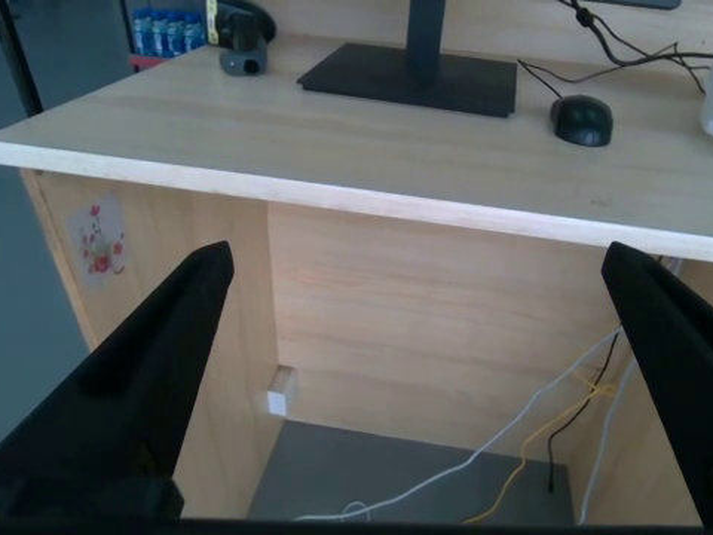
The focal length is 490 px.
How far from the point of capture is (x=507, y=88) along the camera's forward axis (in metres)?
0.512

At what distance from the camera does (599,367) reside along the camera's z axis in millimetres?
934

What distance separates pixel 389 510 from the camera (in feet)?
3.485

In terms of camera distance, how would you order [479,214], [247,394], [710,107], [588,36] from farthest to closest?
[247,394] > [588,36] > [710,107] > [479,214]

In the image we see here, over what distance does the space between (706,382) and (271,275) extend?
0.898m

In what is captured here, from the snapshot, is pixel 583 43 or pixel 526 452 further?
pixel 526 452

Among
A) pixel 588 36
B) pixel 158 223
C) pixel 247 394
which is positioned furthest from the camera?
pixel 247 394

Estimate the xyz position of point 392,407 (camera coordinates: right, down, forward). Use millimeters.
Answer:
(88, 333, 1133)

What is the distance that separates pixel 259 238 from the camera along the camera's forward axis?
2.828 feet

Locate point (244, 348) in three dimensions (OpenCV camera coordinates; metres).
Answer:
(-0.203, 0.149, 0.895)

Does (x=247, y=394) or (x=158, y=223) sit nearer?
(x=158, y=223)

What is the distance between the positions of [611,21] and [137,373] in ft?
2.534

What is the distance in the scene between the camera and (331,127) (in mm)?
425

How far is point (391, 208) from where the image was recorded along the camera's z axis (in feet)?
1.112

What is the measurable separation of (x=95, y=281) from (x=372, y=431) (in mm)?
846

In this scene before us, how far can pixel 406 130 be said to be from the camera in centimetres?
42.6

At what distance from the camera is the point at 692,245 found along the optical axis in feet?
1.017

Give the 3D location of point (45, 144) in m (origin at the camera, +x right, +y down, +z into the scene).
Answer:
(-0.238, -0.094, 0.384)

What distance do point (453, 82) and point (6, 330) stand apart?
159.6 centimetres

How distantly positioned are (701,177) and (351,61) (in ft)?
1.239

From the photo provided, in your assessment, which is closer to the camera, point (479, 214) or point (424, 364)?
point (479, 214)

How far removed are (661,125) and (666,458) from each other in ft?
1.852

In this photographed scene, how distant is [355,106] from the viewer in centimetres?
46.6
